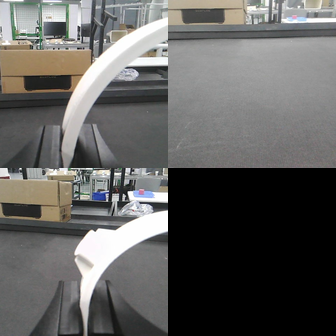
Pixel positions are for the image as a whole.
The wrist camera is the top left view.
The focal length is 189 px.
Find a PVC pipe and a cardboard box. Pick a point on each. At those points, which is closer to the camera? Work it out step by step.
PVC pipe: pixel (110, 61), depth ~ 7.9 cm
Cardboard box: pixel (45, 71), depth ~ 97.6 cm
Depths: 7.9 < 97.6
Answer: PVC pipe
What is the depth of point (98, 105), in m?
0.916
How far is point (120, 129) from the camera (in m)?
0.727
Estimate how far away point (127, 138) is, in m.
0.672
